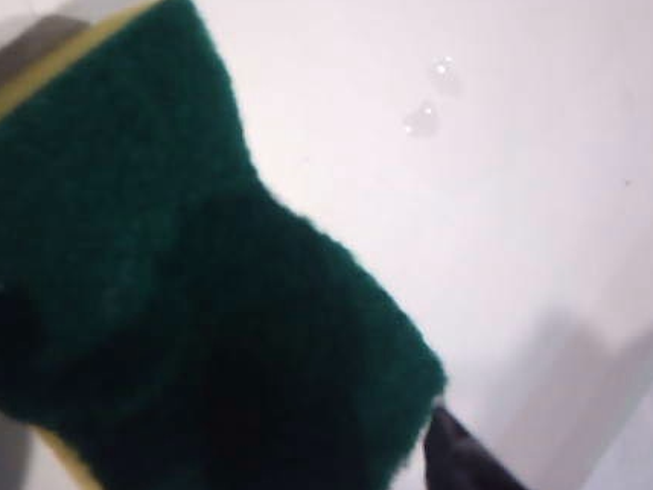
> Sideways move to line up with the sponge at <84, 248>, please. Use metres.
Left: 0.013 m.
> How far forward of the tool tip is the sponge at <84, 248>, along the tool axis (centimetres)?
2.3 cm.
